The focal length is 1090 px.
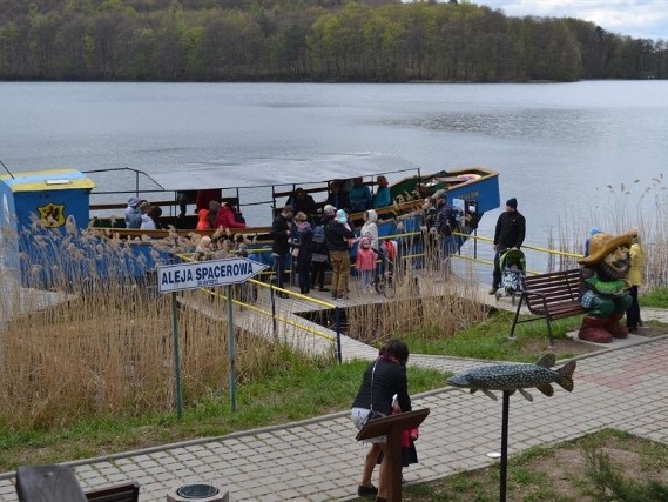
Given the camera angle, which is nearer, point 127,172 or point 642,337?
point 642,337

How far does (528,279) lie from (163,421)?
16.8 ft

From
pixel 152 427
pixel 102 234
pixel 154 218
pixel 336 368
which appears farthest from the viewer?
pixel 154 218

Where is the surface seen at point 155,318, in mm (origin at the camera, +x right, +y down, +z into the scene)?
(-1898, 712, 11583)

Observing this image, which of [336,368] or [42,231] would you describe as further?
[42,231]

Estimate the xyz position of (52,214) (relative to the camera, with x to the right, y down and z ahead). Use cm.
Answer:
(-441, -57, 1705)

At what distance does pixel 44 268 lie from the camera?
13702mm

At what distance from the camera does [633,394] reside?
33.1 feet

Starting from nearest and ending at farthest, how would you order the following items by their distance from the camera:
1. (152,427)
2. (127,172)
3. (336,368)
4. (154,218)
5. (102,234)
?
(152,427) < (336,368) < (102,234) < (154,218) < (127,172)

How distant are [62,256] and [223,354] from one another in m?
3.84

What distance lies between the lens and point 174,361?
10.2m

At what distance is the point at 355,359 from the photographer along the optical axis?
1194 centimetres

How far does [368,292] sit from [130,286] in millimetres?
5445

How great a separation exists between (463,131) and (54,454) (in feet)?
175

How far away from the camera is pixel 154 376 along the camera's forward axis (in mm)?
10667

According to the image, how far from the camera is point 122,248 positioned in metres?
13.6

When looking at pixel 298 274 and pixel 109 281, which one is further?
pixel 298 274

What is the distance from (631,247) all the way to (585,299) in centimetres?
85

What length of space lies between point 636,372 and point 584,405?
1.43m

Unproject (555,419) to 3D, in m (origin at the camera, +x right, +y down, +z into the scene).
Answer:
(1.91, 1.45, 9.34)

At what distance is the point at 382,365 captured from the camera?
730cm

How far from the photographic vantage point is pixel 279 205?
30.3m

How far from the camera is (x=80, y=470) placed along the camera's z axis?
813 cm
